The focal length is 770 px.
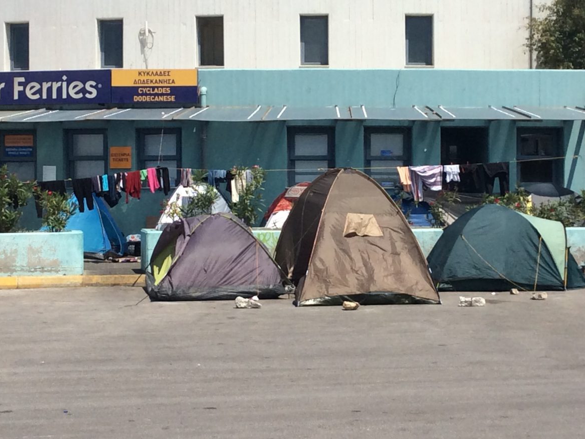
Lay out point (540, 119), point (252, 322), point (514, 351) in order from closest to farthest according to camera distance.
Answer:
point (514, 351) < point (252, 322) < point (540, 119)

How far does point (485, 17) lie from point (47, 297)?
14762 mm

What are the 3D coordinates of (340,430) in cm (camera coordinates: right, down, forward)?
(34, 150, 549)

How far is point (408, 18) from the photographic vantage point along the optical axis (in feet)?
70.9

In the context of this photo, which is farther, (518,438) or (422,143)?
(422,143)

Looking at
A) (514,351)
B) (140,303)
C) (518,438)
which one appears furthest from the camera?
(140,303)

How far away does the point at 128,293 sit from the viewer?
12.8 m

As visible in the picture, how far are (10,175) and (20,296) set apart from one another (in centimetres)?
374

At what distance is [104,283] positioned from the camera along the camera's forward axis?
44.7 ft

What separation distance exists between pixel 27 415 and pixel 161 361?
1.98 meters

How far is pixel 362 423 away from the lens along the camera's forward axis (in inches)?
222

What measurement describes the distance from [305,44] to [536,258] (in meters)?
10.9

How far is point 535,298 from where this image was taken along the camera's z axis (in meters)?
11.8

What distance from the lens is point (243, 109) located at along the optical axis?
1848 centimetres

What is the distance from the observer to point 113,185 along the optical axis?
16095mm

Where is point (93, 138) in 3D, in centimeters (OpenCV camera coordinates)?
(-499, -202, 1924)

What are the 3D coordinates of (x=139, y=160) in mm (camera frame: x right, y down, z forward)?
(-3757, -1440, 18923)

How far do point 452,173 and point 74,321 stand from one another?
9240 mm

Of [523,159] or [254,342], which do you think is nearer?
[254,342]

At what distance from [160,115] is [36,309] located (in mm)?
7644

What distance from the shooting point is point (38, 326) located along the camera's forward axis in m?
9.86

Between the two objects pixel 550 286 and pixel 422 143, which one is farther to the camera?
pixel 422 143

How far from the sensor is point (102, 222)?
17689 mm
